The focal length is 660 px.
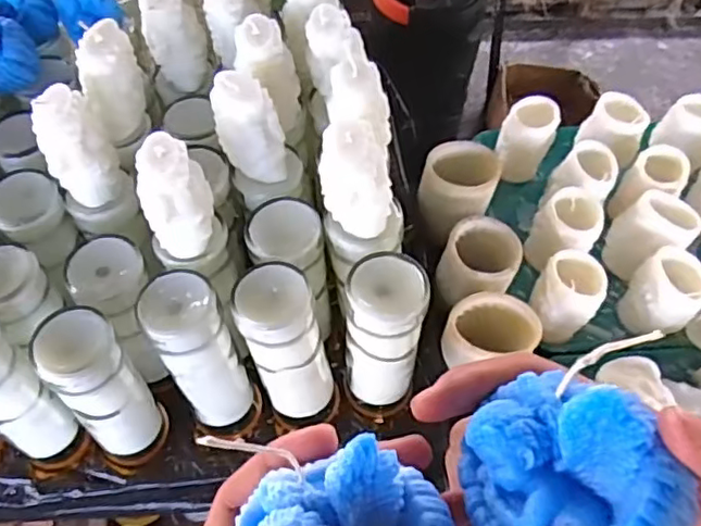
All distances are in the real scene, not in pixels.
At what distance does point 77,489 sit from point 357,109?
45.7 centimetres

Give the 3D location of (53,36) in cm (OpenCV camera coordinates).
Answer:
(-32.1, -24.6, 69.2)

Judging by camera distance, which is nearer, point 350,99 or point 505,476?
point 505,476

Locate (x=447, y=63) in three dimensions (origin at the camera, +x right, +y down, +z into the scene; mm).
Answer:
(198, -411, 1380)

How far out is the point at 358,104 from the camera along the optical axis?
21.12 inches

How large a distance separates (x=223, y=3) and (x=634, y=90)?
164.5 cm

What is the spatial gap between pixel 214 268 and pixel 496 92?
1.447 metres

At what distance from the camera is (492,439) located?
0.215 m

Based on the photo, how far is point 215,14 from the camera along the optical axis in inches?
24.09

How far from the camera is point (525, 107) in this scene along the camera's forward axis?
0.862 m

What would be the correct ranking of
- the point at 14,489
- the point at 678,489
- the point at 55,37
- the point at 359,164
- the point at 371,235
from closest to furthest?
1. the point at 678,489
2. the point at 359,164
3. the point at 371,235
4. the point at 14,489
5. the point at 55,37

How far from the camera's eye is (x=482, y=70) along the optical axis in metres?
2.001

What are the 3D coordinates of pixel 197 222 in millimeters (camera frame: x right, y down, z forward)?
(-123, -33, 522)

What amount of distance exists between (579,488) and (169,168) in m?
0.377

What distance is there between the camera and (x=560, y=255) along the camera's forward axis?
73.9 centimetres

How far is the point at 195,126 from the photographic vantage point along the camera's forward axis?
0.646 m

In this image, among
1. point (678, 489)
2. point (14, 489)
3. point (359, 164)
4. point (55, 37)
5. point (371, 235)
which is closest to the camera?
point (678, 489)

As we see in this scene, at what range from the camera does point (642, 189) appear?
0.813m

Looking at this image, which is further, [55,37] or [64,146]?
[55,37]

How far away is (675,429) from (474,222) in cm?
56.4

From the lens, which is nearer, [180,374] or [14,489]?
[180,374]

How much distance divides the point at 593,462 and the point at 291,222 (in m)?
0.393

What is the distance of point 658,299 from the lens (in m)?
0.745
